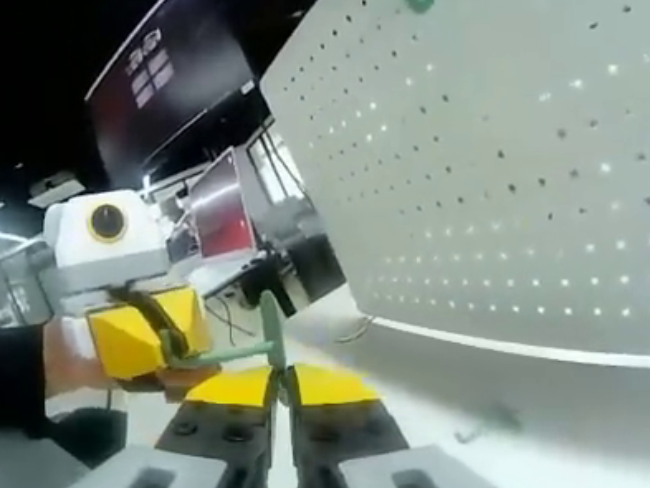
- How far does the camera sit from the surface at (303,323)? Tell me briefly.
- Estimated at 59.7cm.
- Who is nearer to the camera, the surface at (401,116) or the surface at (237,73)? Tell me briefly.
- The surface at (401,116) is nearer the lens.
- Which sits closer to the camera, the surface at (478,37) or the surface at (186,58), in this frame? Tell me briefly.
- the surface at (478,37)
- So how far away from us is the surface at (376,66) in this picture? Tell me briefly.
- The depth is 27.1cm.
